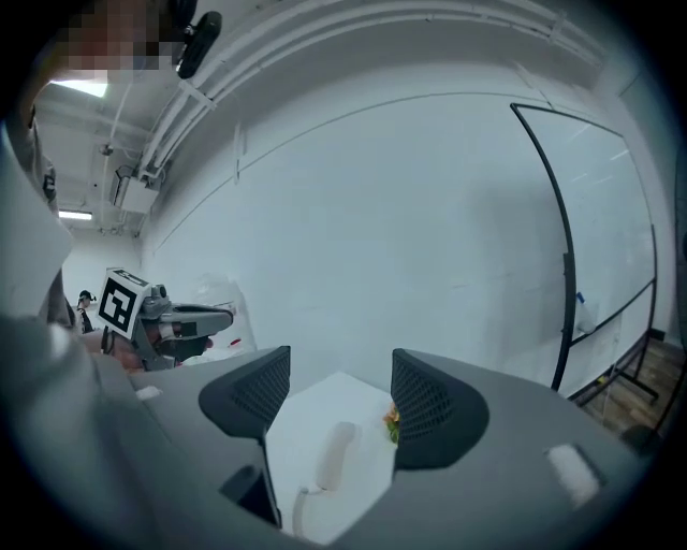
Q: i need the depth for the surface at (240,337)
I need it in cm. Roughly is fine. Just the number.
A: 99
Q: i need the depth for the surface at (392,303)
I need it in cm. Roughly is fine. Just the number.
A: 72
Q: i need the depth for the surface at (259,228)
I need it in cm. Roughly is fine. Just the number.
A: 96
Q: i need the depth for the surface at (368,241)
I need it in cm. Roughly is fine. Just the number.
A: 75
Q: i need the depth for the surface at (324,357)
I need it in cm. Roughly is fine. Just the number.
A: 84
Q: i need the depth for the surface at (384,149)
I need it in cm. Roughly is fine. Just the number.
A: 70
